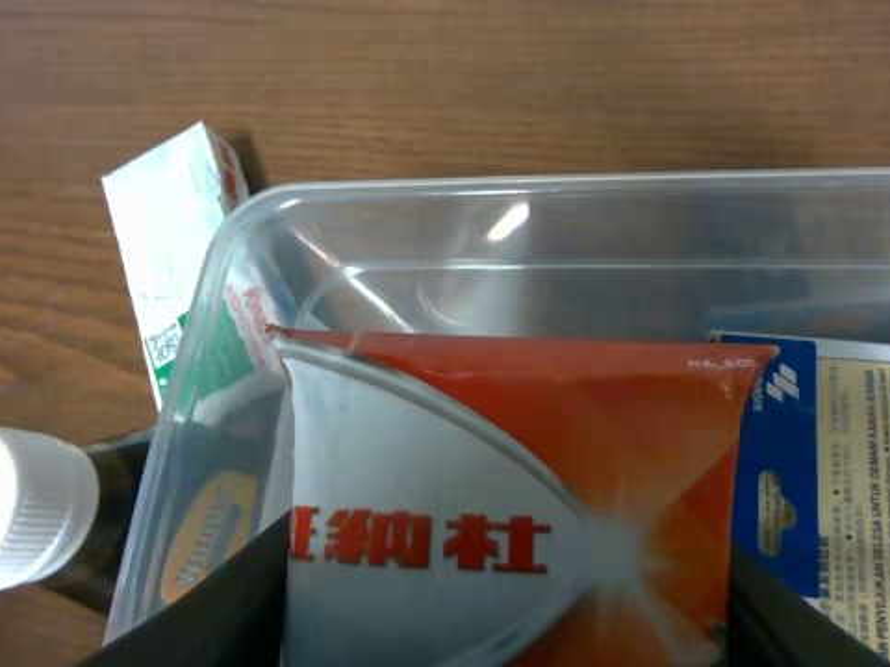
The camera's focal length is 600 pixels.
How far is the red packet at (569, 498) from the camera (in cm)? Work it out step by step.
True size ≈ 5.3 cm
Edge pixels: (294, 497), (732, 500)
Size in pixels = √((732 − 294)² + (500 − 497)²) = 438 px
Distance = focal length × true size ÷ size in pixels = 600 × 5.3 ÷ 438 = 7.3 cm
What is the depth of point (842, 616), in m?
0.149
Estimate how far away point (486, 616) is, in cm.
7.0
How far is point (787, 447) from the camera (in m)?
0.165
